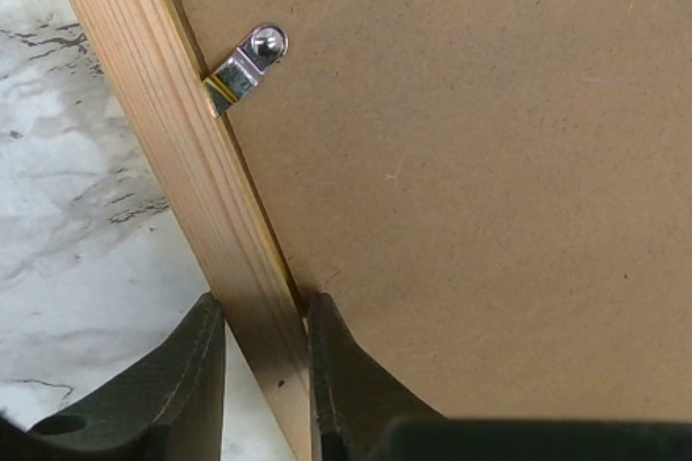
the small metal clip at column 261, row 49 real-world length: 2.0 centimeters
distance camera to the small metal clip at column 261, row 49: 12.3 centimeters
